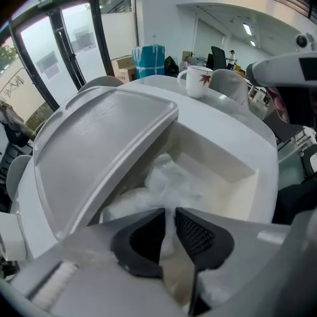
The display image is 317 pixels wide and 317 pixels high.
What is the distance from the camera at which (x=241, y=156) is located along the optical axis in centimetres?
15.2

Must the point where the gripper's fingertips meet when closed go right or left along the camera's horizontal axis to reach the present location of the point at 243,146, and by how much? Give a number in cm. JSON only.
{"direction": "right", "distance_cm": 17.4}

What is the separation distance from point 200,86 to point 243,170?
0.252m

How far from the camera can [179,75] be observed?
0.730 ft

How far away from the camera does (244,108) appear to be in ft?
0.813

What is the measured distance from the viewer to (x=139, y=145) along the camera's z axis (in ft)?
0.266

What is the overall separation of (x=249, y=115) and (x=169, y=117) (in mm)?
351

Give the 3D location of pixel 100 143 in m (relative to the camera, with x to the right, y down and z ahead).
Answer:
(-0.057, -0.015, 0.086)

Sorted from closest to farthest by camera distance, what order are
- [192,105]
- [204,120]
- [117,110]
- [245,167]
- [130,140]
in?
[130,140] < [117,110] < [245,167] < [204,120] < [192,105]

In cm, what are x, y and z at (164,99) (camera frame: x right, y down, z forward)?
(0.7, -7.8, 11.2)

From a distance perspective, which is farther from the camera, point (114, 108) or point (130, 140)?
point (114, 108)

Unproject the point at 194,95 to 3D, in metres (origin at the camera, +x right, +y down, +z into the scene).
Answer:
(0.108, -0.203, 0.251)

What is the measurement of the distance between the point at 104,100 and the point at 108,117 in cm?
5.5

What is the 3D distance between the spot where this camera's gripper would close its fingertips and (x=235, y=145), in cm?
18.5

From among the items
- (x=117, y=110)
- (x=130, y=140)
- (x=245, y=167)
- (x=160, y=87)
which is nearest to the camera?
(x=130, y=140)

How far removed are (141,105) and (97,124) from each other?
0.059m

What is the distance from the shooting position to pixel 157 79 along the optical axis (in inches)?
14.33

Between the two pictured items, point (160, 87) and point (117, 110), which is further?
point (160, 87)

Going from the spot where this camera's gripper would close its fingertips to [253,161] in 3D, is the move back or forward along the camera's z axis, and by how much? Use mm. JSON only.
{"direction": "forward", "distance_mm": 38}

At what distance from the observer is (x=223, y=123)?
0.201 m

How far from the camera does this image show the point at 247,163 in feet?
0.470

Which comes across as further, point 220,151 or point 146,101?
point 220,151

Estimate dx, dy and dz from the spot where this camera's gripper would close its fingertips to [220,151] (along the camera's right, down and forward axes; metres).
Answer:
(0.106, -0.071, 0.058)

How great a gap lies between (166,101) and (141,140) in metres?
0.069

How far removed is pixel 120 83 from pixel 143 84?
0.649 ft

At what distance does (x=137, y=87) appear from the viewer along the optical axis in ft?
1.067

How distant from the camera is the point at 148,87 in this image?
31.4 centimetres
